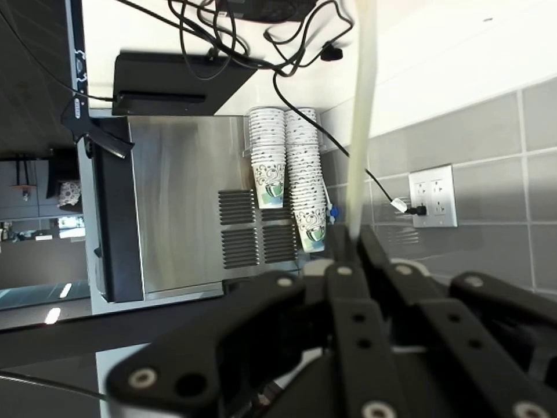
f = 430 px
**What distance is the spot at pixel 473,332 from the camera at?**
Approx. 3.6 inches.

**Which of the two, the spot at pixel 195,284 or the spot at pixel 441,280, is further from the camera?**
The spot at pixel 195,284.

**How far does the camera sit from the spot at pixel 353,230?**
Approx. 6.1 inches.

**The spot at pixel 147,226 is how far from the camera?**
Approx. 39.5 inches.

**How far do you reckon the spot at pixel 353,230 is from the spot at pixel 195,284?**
Approx. 36.5 inches.

